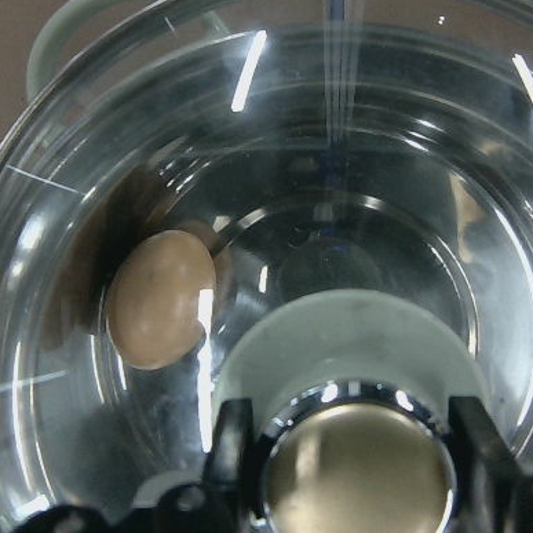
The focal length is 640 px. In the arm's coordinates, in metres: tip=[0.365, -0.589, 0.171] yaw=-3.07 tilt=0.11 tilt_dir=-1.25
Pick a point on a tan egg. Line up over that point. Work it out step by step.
Tan egg: pixel (153, 298)
Where the gripper would land: (350, 437)
Error right in the image ≈ -0.073 m
Error up in the image ≈ 0.023 m
Image right, in the arm's axes = (cos(yaw), sin(yaw)) = (cos(-3.07), sin(-3.07)) = (-0.997, -0.072)
Image up, in the arm's axes = (-sin(yaw), cos(yaw)) = (0.072, -0.997)
Move = error right * image right + error up * image up = -0.073 * (-0.997, -0.072) + 0.023 * (0.072, -0.997) = (0.074, -0.018) m
New position = tip + move = (0.365, -0.589) + (0.074, -0.018) = (0.439, -0.607) m
Distance to move = sqrt(0.074^2 + (-0.018)^2) = 0.076 m
Lined up to begin with (within 0.02 m)? 0.076 >= 0.02, so no
